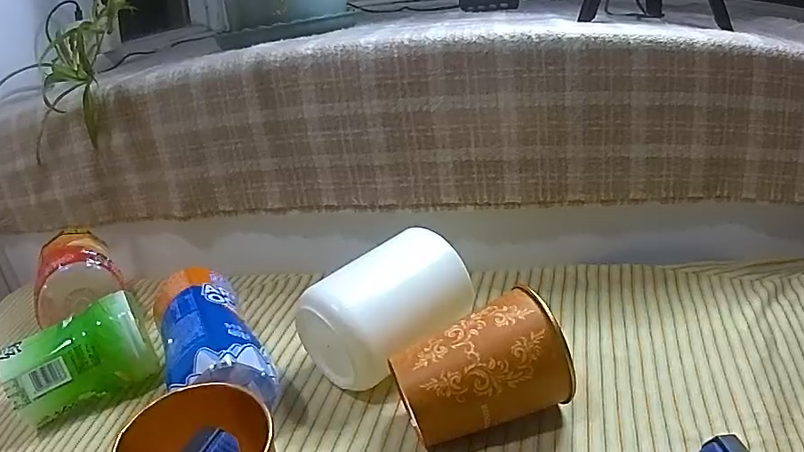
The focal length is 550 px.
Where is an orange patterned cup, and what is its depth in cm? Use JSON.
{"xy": [501, 366], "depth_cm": 28.0}
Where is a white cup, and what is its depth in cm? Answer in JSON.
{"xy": [406, 289], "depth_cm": 32.2}
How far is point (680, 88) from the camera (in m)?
0.370
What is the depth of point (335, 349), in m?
0.317
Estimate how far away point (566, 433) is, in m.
0.302
